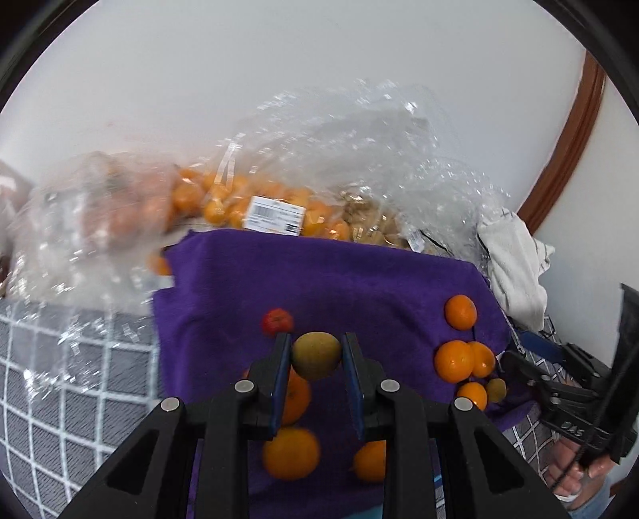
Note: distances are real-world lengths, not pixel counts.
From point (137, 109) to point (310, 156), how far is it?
241mm

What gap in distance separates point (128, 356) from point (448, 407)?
191 mm

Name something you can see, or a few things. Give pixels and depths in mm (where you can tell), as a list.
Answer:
- small yellow-green fruit [316, 355]: 107 mm
- purple towel [340, 279]: 234 mm
- small red fruit [276, 320]: 173 mm
- grey checked cover [75, 424]

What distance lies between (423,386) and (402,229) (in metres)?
0.183

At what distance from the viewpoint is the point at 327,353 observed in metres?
0.108

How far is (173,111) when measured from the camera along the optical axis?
213 millimetres

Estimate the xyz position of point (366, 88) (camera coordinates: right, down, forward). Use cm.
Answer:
(6.5, -24.5, 24.3)

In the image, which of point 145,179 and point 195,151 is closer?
point 145,179

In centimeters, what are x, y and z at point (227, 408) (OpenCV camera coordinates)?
(-2.7, 4.1, 6.5)

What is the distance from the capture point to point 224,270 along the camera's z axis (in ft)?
0.590

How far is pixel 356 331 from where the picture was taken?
206mm

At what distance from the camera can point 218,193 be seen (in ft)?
0.781

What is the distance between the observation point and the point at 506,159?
35.6 cm

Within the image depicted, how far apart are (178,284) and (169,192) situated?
0.107m

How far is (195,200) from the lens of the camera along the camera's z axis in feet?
0.782

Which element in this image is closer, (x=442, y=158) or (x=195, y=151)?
(x=195, y=151)

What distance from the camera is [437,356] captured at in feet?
0.641

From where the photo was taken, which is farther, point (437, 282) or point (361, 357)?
point (437, 282)
